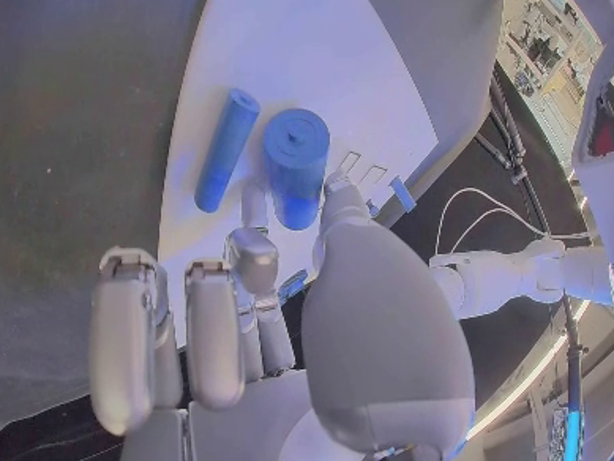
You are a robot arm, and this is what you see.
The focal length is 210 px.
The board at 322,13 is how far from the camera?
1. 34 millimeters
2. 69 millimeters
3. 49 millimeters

2

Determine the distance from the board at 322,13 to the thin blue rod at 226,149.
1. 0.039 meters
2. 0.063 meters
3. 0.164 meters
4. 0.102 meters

2

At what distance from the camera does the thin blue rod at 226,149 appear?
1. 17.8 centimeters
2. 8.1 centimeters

2

